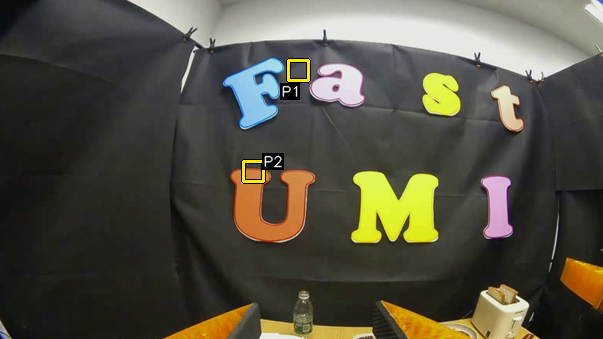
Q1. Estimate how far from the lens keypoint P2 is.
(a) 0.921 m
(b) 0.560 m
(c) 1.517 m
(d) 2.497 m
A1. a

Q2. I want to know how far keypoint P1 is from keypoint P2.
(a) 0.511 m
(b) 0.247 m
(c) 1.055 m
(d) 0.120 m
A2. a

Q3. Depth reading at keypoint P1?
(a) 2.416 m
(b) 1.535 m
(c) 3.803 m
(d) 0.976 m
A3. d

